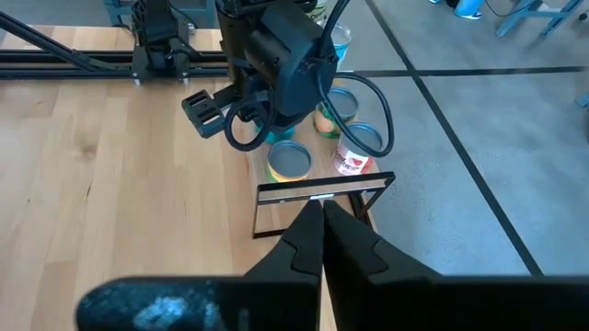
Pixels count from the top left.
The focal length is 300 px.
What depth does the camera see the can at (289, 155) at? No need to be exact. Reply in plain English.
Somewhere near 17 inches.
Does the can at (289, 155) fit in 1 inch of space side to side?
nope
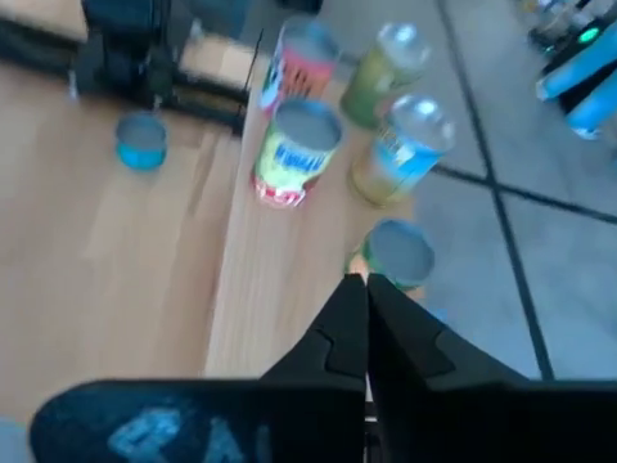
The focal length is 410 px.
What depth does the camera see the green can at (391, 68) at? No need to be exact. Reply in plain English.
Somewhere near 17 inches.
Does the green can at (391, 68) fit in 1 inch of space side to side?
nope
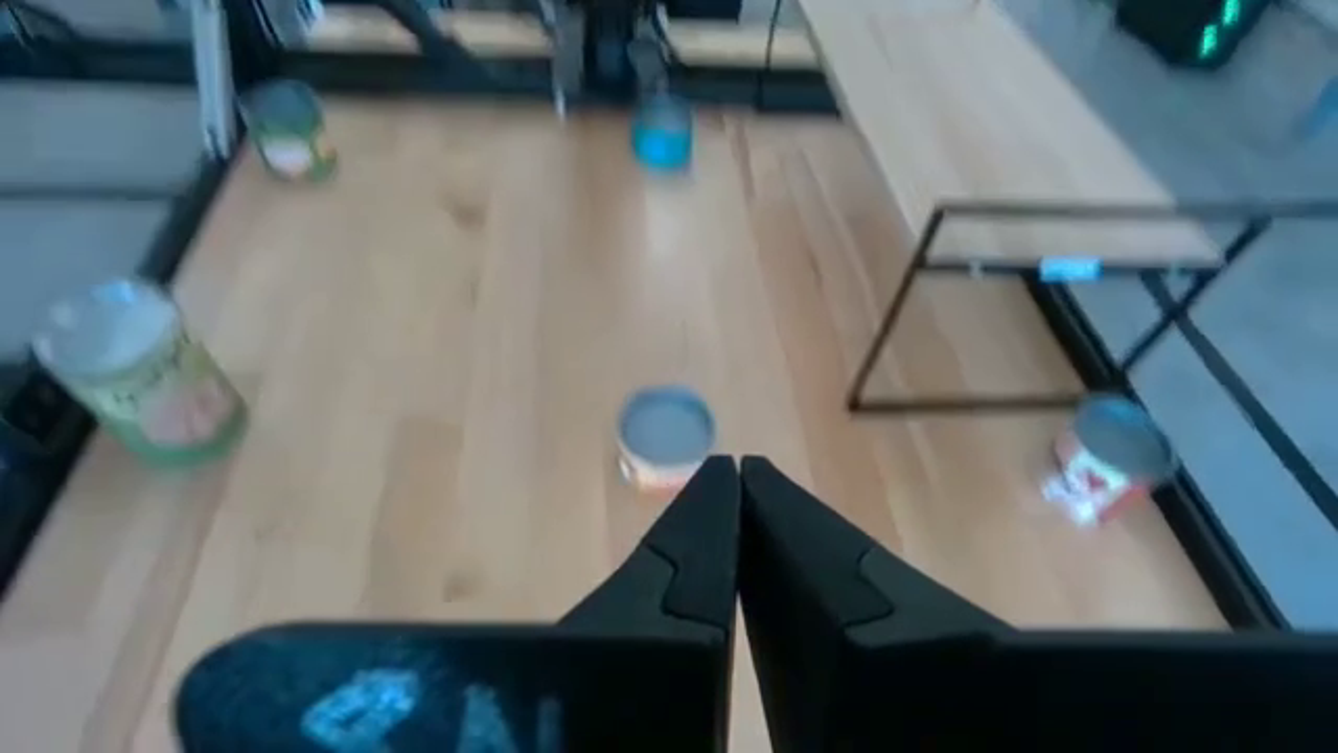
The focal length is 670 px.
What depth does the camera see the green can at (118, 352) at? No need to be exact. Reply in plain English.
Somewhere near 14 inches.
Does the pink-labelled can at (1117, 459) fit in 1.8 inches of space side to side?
nope
